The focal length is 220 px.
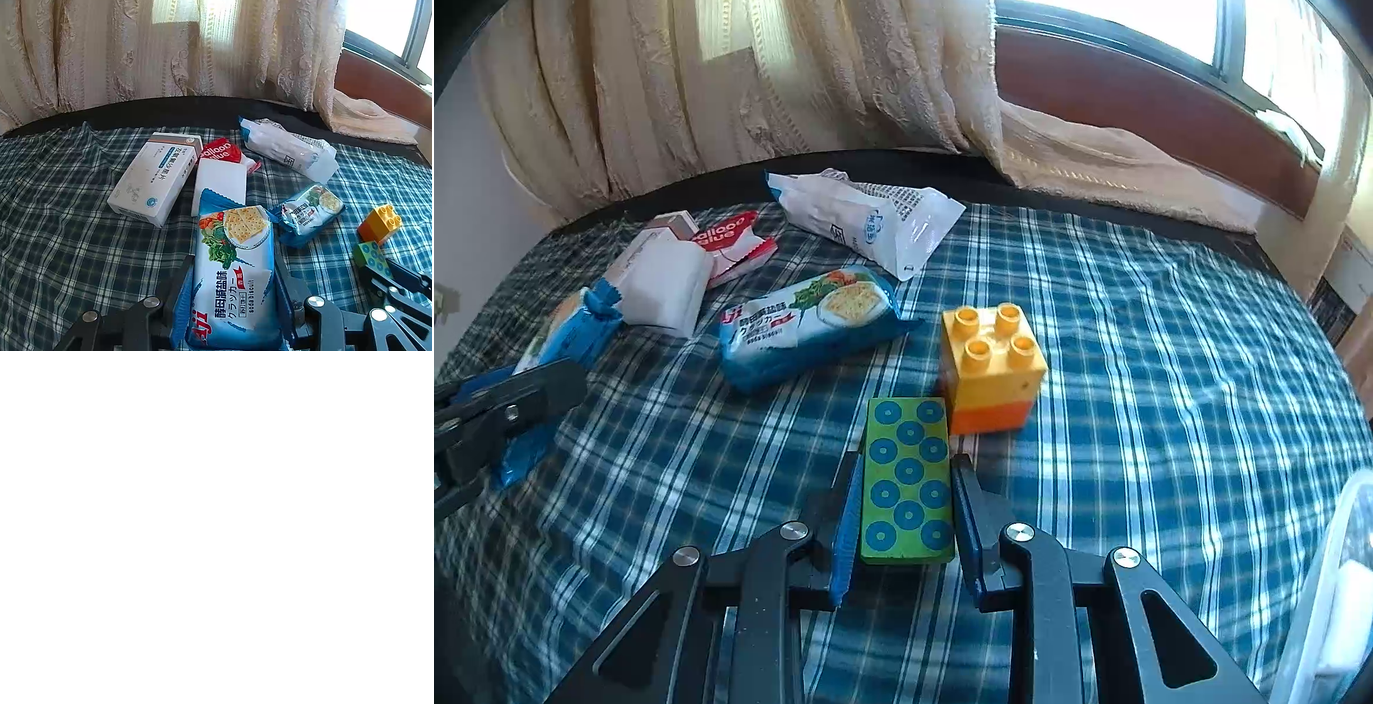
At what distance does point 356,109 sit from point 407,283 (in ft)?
1.156

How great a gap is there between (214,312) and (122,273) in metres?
0.109

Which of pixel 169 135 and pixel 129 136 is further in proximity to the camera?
pixel 129 136

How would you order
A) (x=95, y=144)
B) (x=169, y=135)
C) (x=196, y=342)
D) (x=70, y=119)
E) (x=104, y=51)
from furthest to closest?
1. (x=70, y=119)
2. (x=104, y=51)
3. (x=95, y=144)
4. (x=169, y=135)
5. (x=196, y=342)

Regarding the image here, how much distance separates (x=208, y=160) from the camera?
20.1cm

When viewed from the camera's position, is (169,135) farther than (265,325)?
Yes

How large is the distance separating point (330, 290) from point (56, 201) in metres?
0.314

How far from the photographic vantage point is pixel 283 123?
365 mm

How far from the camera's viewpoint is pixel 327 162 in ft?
0.783

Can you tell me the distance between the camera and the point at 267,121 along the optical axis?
0.937 ft

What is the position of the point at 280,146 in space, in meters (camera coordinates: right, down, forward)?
(0.079, -0.037, 0.259)

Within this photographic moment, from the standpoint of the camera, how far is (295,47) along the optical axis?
0.842 ft

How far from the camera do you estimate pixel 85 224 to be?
0.192m

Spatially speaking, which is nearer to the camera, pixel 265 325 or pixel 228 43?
pixel 265 325

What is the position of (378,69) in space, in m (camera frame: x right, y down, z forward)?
(0.359, -0.264, 0.347)

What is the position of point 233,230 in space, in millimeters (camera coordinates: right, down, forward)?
(10, 30, 115)

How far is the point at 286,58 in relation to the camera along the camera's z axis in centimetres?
27.7

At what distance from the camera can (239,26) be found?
0.264 metres

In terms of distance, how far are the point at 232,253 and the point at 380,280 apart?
0.154 meters

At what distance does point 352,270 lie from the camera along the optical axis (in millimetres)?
165

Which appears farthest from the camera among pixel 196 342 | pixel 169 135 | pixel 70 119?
pixel 70 119

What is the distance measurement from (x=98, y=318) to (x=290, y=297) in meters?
0.080

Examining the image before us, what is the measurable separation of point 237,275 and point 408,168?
46.4 cm
